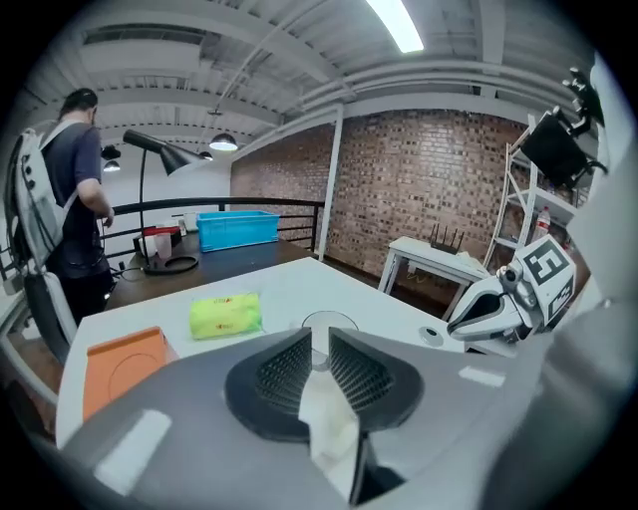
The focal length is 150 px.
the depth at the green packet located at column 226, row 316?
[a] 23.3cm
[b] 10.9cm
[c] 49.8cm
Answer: a
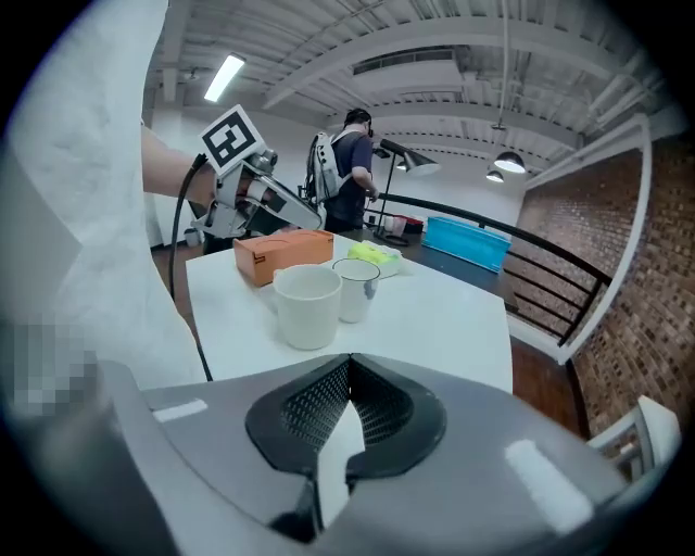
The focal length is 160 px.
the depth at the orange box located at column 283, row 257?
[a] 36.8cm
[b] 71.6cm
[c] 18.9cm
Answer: a
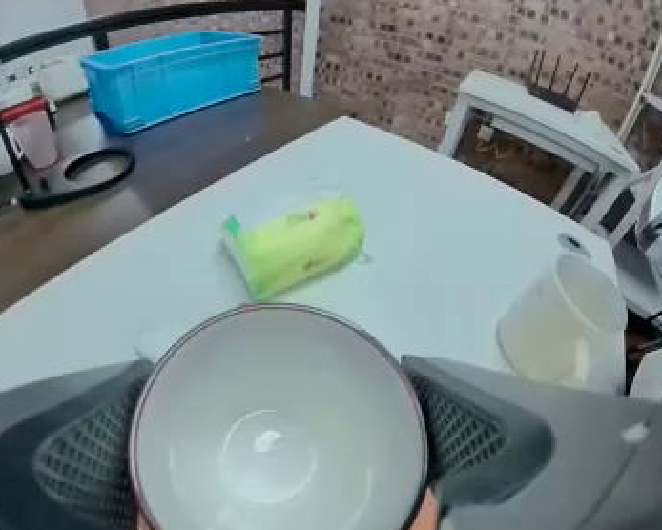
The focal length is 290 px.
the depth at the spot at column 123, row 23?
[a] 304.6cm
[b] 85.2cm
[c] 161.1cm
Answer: b
